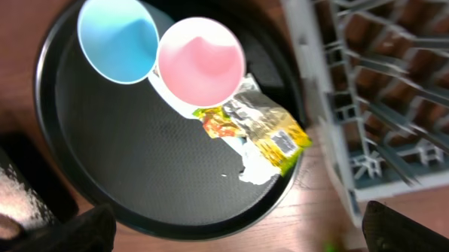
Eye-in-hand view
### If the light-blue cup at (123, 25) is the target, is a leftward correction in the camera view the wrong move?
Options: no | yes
no

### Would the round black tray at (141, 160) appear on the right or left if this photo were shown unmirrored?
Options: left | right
left

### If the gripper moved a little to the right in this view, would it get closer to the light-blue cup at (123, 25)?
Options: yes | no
no

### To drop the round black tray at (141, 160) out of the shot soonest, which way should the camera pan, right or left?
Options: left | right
right

